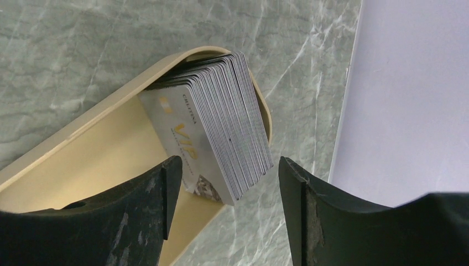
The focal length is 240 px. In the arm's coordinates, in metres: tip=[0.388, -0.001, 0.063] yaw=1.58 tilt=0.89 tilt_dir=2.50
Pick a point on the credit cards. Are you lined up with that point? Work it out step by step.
Credit cards: pixel (229, 124)
Going straight down, the gripper lands at: (226, 160)
Error right in the picture ~ 0.002 m
Error up in the picture ~ 0.022 m
Picture right, in the arm's axes = (cos(yaw), sin(yaw)) = (cos(1.58), sin(1.58)) = (-0.009, 1.000)
Picture up, in the arm's axes = (-sin(yaw), cos(yaw)) = (-1.000, -0.009)
Move = error right * picture right + error up * picture up = 0.002 * (-0.009, 1.000) + 0.022 * (-1.000, -0.009) = (-0.022, 0.002) m
New position = tip + move = (0.388, -0.001) + (-0.022, 0.002) = (0.366, 0.001) m
Distance to move = sqrt((-0.022)**2 + 0.002**2) = 0.022 m
Lined up (within 0.02 m)? 0.022 >= 0.02, so no
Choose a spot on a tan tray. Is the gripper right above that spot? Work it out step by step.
Tan tray: pixel (100, 150)
Going straight down, the gripper lands at: (226, 160)
Error right in the picture ~ -0.064 m
Error up in the picture ~ 0.006 m
Picture right, in the arm's axes = (cos(yaw), sin(yaw)) = (cos(1.58), sin(1.58)) = (-0.009, 1.000)
Picture up, in the arm's axes = (-sin(yaw), cos(yaw)) = (-1.000, -0.009)
Move = error right * picture right + error up * picture up = -0.064 * (-0.009, 1.000) + 0.006 * (-1.000, -0.009) = (-0.005, -0.064) m
New position = tip + move = (0.388, -0.001) + (-0.005, -0.064) = (0.383, -0.065) m
Distance to move = sqrt((-0.005)**2 + (-0.064)**2) = 0.064 m
Lined up (within 0.02 m)? 0.064 >= 0.02, so no
